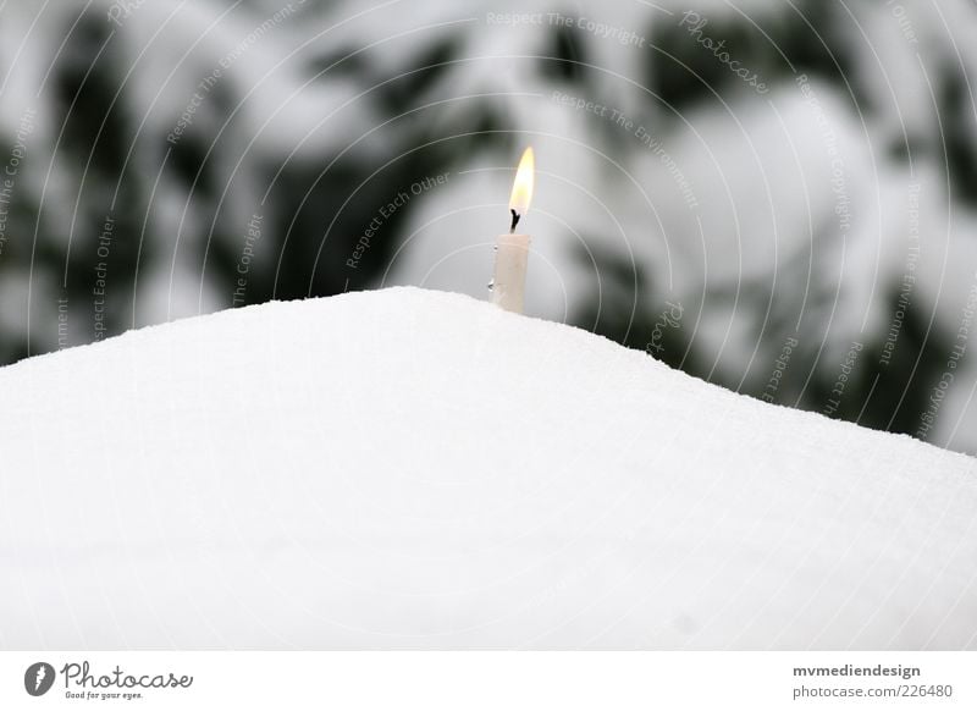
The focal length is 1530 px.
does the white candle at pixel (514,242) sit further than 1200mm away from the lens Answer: no
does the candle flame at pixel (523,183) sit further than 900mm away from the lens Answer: no
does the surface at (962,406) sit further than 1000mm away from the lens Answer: no
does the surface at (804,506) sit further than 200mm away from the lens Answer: yes
